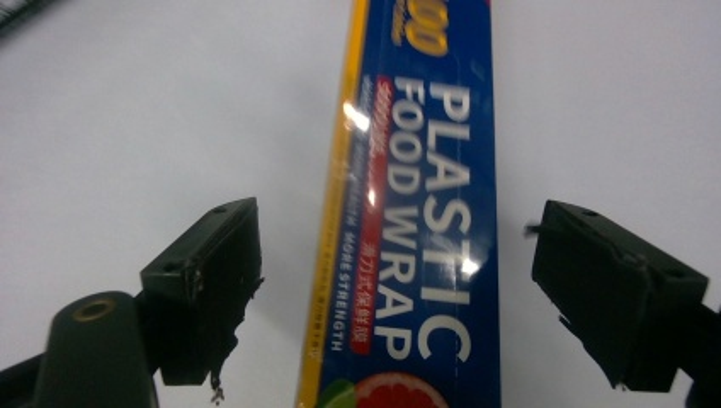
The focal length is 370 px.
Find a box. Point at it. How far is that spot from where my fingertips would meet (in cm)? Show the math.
Where the fingertips would meet: pixel (389, 225), depth ≈ 11.2 cm
Box: pixel (402, 349), depth ≈ 9.7 cm
Ahead = object depth - fingertip depth = 9.7 - 11.2 = -1.5 cm
Right of the fingertips ≈ 0.2 cm
Down from the fingertips ≈ 3.2 cm
Distance = sqrt(ahead^2 + right^2 + down^2) = sqrt((-1.5)^2 + 0.2^2 + 3.2^2) = 3.5 cm
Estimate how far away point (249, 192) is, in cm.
16.6
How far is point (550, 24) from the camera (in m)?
0.208
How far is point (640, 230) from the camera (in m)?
0.169
